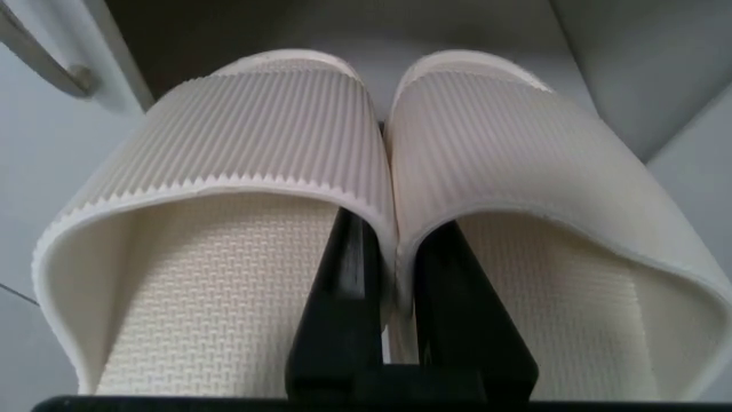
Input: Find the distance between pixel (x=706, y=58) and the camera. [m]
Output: 0.273
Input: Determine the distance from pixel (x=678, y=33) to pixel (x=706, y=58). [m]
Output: 0.039
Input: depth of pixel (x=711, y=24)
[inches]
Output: 10.7
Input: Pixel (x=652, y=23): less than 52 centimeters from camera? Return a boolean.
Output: true
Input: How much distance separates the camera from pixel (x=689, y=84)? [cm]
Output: 28.7
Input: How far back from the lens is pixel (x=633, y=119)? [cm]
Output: 34.5
